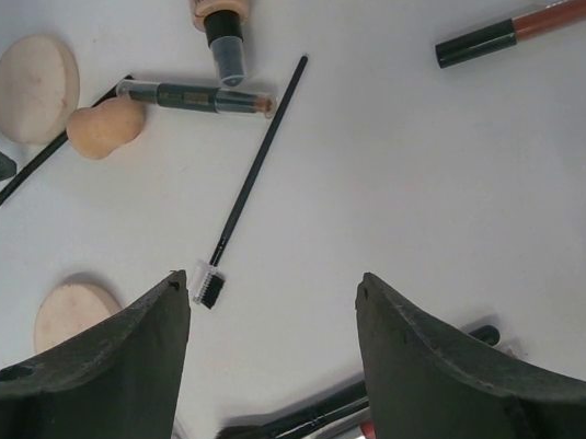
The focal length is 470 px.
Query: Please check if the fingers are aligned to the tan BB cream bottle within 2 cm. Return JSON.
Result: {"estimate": false}
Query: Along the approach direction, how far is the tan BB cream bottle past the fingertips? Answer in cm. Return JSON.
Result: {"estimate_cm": 20.4}
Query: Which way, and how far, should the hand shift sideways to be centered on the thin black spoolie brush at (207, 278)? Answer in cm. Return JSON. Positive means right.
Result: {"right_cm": -4.6}
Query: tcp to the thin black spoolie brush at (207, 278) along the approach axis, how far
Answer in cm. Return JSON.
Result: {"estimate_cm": 9.3}
